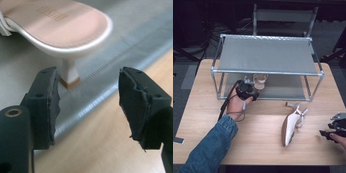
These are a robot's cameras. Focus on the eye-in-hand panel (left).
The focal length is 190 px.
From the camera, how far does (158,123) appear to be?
0.272ft

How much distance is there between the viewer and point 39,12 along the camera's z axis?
138 millimetres

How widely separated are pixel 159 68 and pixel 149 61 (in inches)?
0.52

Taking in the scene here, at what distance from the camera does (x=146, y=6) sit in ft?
0.783

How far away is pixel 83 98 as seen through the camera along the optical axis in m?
0.168

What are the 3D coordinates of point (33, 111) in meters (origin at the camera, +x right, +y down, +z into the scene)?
(-0.023, 0.011, 0.079)

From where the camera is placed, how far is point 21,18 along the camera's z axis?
0.447 feet

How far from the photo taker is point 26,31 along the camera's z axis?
0.397 feet

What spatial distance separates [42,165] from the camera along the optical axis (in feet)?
0.462

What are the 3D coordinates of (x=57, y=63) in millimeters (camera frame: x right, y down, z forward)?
(-29, -23, 185)

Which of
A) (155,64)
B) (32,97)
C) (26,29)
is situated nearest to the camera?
(32,97)

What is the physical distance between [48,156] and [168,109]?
102 mm

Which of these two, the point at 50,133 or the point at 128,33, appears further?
the point at 128,33

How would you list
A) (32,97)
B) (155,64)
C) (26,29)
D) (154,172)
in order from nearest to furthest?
(32,97) → (26,29) → (154,172) → (155,64)

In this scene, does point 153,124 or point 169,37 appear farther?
point 169,37

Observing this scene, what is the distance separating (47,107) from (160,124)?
50mm

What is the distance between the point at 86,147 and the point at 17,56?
11.1 cm

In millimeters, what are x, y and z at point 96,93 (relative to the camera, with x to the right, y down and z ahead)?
(9, 7, 171)

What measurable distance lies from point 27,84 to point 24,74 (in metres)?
0.012

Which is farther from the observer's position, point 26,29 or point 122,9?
point 122,9

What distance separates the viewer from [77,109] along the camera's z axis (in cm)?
16.2

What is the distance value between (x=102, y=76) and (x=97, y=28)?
7.1cm

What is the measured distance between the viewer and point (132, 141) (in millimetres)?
157
